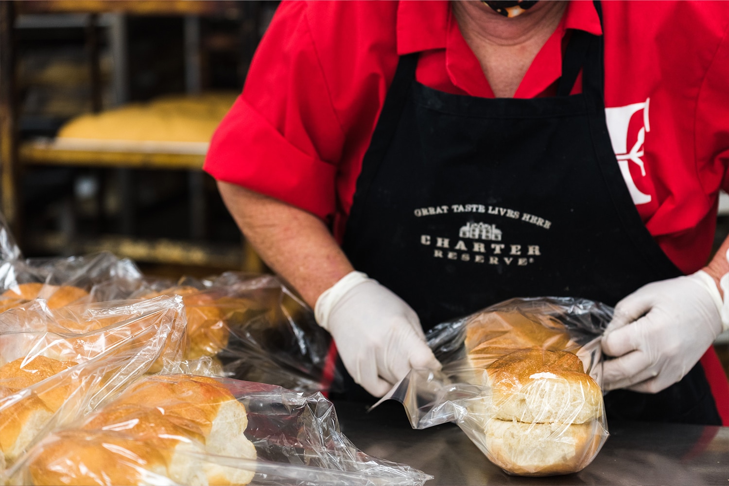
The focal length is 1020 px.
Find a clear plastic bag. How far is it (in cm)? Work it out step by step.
Pixel: (518, 382)
Opposite edges: (385, 395), (599, 382)
Size in pixels = √((599 − 385)² + (395 − 382)²) = 214 px
Actual size ≈ 20.2 cm
Depth = focal length × actual size / size in pixels = 1020 × 20.2 / 214 = 96.3 cm
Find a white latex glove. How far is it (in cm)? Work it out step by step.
Pixel: (373, 331)
Opposite edges: (335, 285), (406, 374)
Size in pixels = √((406 − 335)² + (374 − 285)²) = 114 px
Actual size ≈ 12.5 cm
Depth = focal length × actual size / size in pixels = 1020 × 12.5 / 114 = 111.8 cm
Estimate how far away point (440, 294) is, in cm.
121.1
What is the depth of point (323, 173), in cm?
122.3
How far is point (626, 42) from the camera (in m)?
1.132
